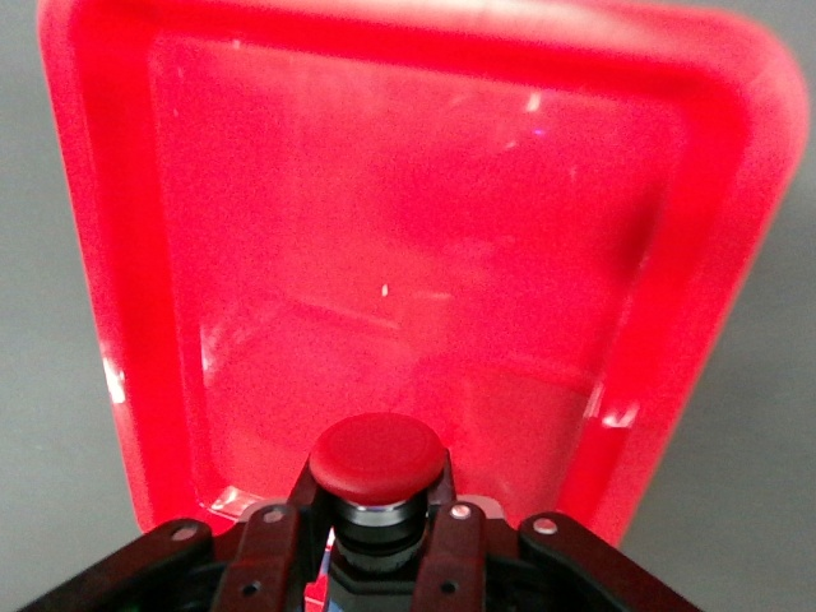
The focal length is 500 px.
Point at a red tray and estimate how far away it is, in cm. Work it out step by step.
Pixel: (477, 217)
Endpoints: (87, 270), (746, 270)
Size in the image = 746 − 87 = 659 px
True size ≈ 27.2 cm
Distance = focal length × true size ÷ size in the image = 500 × 27.2 ÷ 659 = 20.6 cm
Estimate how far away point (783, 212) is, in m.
0.17
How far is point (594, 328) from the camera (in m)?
0.21
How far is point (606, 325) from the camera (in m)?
0.21
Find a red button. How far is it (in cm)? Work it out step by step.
Pixel: (378, 458)
Endpoints: (309, 459), (444, 459)
Size in the image = 444 − 309 = 135 px
True size ≈ 3.8 cm
Distance = focal length × true size ÷ size in the image = 500 × 3.8 ÷ 135 = 14.1 cm
